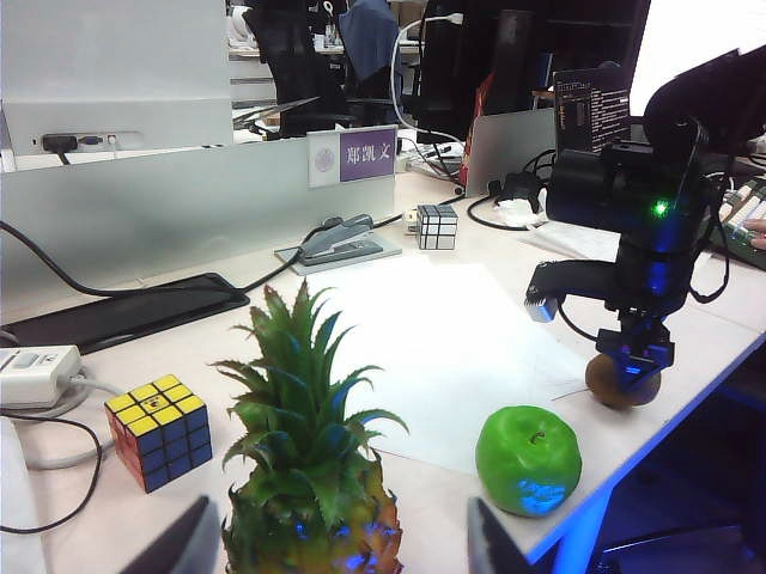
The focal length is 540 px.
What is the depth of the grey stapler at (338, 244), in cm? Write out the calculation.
Physical size: about 5.0 cm
Endpoints: (334, 226), (342, 259)
Apparent size = sqrt((342 - 334)^2 + (259 - 226)^2) = 34 px
Depth = focal length * physical size / apparent size = 540 * 5.0 / 34 = 79.4 cm
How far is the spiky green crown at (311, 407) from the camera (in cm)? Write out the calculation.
Physical size: about 11.8 cm
Endpoints: (302, 285), (320, 521)
Apparent size = sqrt((320 - 302)^2 + (521 - 285)^2) = 237 px
Depth = focal length * physical size / apparent size = 540 * 11.8 / 237 = 26.9 cm
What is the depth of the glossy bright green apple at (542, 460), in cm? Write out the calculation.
Physical size: about 7.9 cm
Endpoints: (475, 460), (581, 460)
Apparent size = 581 - 475 = 106 px
Depth = focal length * physical size / apparent size = 540 * 7.9 / 106 = 40.2 cm
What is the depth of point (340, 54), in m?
3.666
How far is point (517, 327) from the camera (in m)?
0.682
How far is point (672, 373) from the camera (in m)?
0.611
